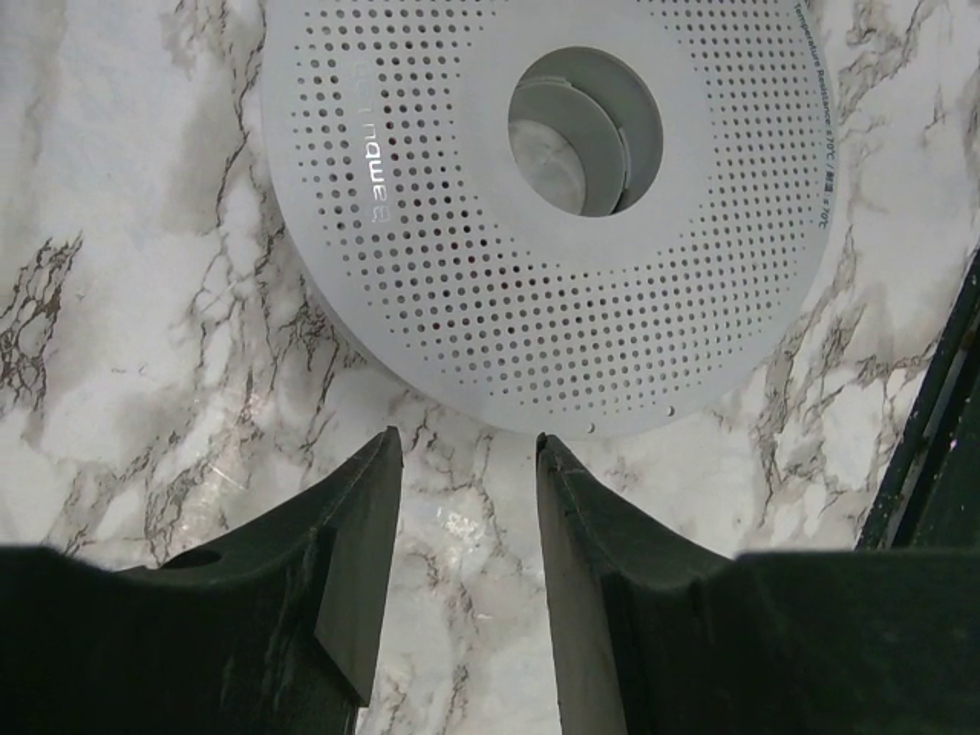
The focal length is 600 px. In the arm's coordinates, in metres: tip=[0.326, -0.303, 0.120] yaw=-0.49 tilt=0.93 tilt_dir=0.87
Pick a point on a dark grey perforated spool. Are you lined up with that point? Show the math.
Dark grey perforated spool: at (539, 317)
Going straight down, the gripper lands at: (415, 427)
Offset right in the picture ≈ 0.031 m
Offset up in the picture ≈ 0.038 m
Picture right, in the arm's axes = (cos(yaw), sin(yaw)) = (cos(-0.49), sin(-0.49)) = (0.882, -0.471)
Picture up, in the arm's axes = (-sin(yaw), cos(yaw)) = (0.471, 0.882)
Move = offset right * picture right + offset up * picture up = 0.031 * (0.882, -0.471) + 0.038 * (0.471, 0.882) = (0.045, 0.019) m
Goal = tip + move = (0.326, -0.303) + (0.045, 0.019) = (0.371, -0.284) m
Distance to move = sqrt(0.045^2 + 0.019^2) = 0.049 m
Lined up (within 0.02 m)? 0.049 >= 0.02, so no
